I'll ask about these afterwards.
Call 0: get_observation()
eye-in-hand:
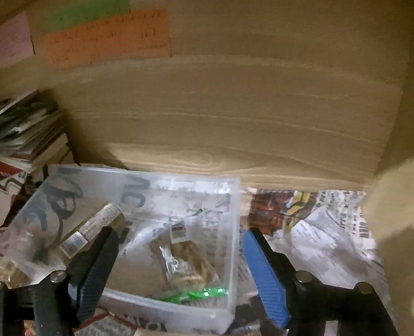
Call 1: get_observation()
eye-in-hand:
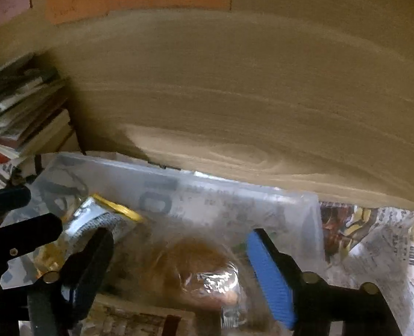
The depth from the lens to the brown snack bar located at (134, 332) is 10.7 centimeters.
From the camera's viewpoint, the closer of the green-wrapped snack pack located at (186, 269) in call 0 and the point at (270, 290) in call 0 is the point at (270, 290) in call 0.
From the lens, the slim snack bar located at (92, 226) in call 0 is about 24.1 centimeters away.
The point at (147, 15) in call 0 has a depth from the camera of 22.3 centimeters.
